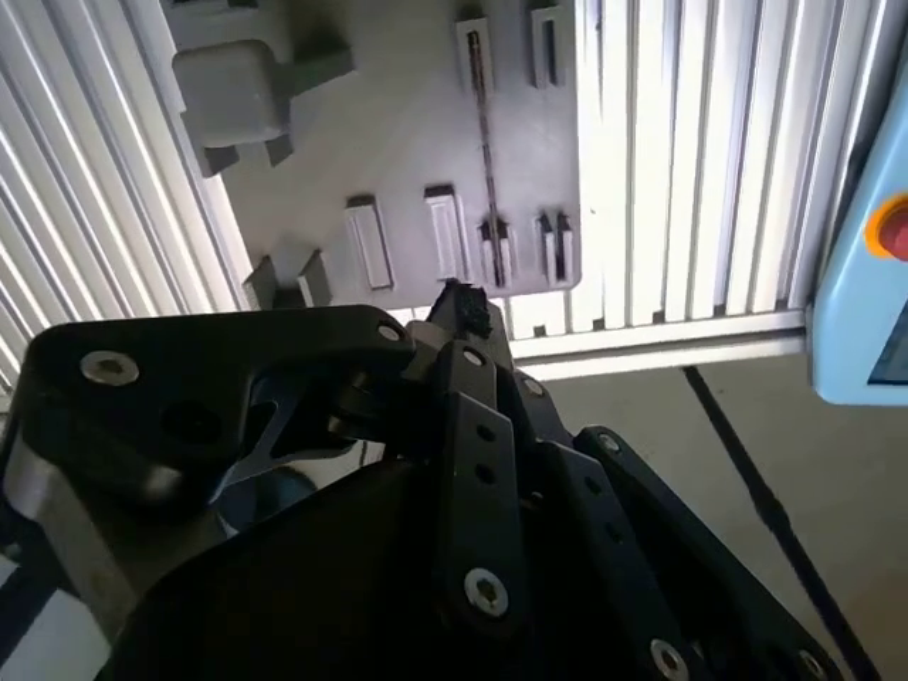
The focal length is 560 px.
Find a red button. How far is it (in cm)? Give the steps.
Pixel: (894, 230)
Endpoints: (893, 213), (893, 256)
Size in the image = 256 - 213 = 43 px
Physical size ≈ 2.2 cm
Distance from the camera = focal length × physical size / size in the image = 560 × 2.2 / 43 = 28.7 cm
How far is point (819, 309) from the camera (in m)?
0.34
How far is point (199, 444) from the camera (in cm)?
6.8
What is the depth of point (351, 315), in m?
0.11
